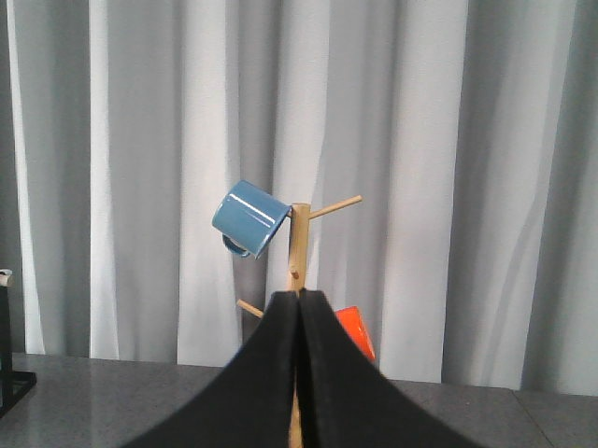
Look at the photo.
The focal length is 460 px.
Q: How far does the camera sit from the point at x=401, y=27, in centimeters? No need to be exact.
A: 63 centimeters
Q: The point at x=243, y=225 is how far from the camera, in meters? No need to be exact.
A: 0.51 meters
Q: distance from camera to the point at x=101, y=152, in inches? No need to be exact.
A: 25 inches
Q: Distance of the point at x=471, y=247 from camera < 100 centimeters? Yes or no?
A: yes
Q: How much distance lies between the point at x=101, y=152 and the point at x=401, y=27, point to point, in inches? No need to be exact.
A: 18 inches
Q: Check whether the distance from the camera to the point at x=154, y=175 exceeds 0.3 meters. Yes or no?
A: yes
